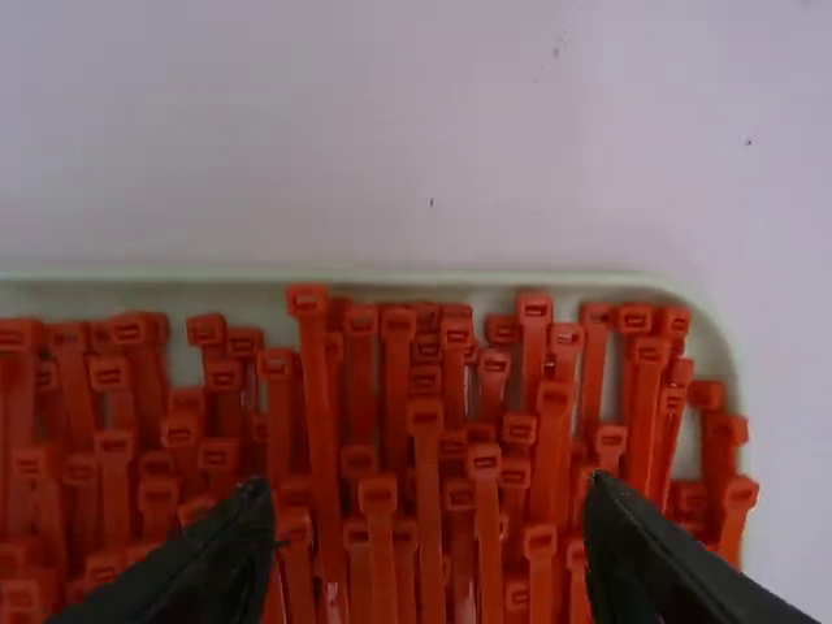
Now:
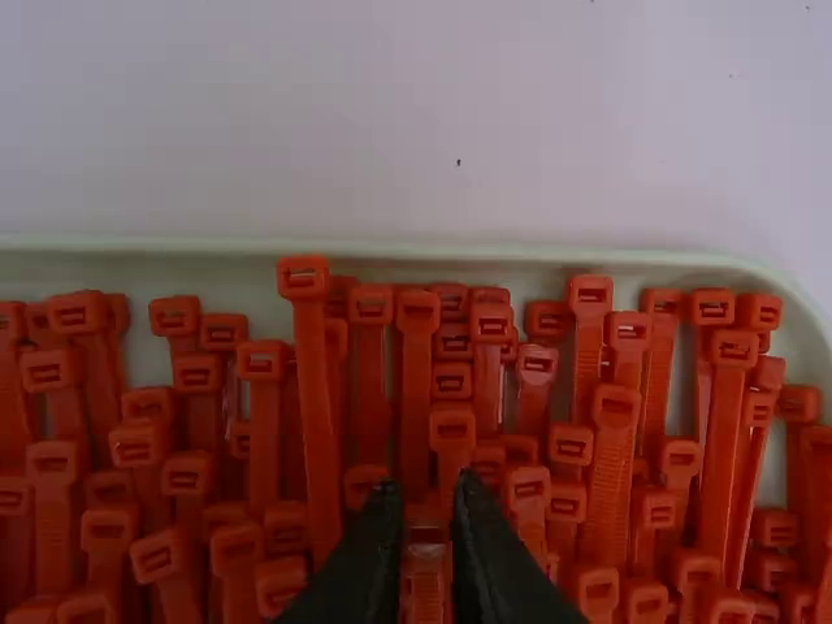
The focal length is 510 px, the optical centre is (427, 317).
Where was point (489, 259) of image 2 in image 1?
[454, 282]
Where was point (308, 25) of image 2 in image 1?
[309, 92]
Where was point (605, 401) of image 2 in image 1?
[545, 394]
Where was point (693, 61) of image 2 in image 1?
[625, 116]
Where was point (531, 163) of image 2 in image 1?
[491, 202]
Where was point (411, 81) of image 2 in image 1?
[393, 136]
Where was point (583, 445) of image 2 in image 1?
[528, 429]
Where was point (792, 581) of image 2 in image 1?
[702, 538]
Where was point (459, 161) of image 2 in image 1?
[432, 201]
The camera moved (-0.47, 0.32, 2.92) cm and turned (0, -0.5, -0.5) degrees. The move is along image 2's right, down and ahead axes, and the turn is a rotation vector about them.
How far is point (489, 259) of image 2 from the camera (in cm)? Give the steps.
Match in image 1: (454, 282)
Lens distortion: small
With the camera's turn undone = (454, 282) rotated by (0, 0.5, 0.5) degrees = (459, 282)
Disparity in x = 459 − 489 = -30 px
Pixels from centre = 459 − 427 = 32 px
Depth = (focal length × move right − pixels from centre × move ahead) ÷ disparity = (510 × (-0.47) − 32 × 2.92) ÷ (-30) = (-239.7 − 93.44) ÷ (-30) = -333.14 ÷ (-30) = 11.1 cm
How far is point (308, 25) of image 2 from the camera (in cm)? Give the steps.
Match in image 1: (309, 92)
Lens distortion: small
With the camera's turn undone = (309, 92) rotated by (0, 0.5, 0.5) degrees = (316, 91)
Disparity in y = 91 − 25 = 66 px
Pixels from centre = 91 − 317 = -226 px
Depth = (focal length × move down − pixels from centre × move ahead) ÷ disparity = (510 × 0.32 − (-226) × 2.92) ÷ 66 = (163.2 − (-659.92)) ÷ 66 = 823.12 ÷ 66 = 12.5 cm
